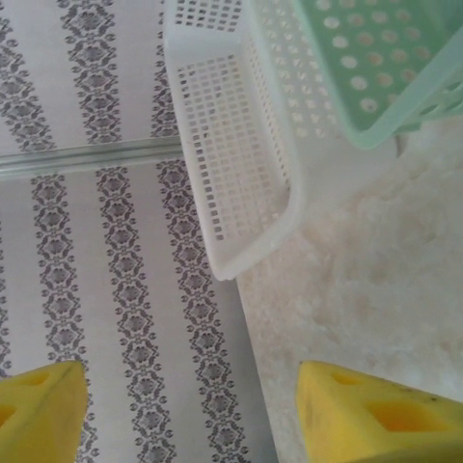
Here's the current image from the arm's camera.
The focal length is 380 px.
[request] Am I, at my fingertips, closer than 60 cm to the white basket at (247, 164)?
[reply] yes
[request] How far in front of the tool tip does the pale basket at (382, 68) sit along the tool axis, ignoring sideways offset?
[reply] 17.2 cm
[request] How much should the hand move in the plane normal to the approach direction to point right at the pale basket at (382, 68)?
[reply] 11.3 cm to the right, 6.5 cm up
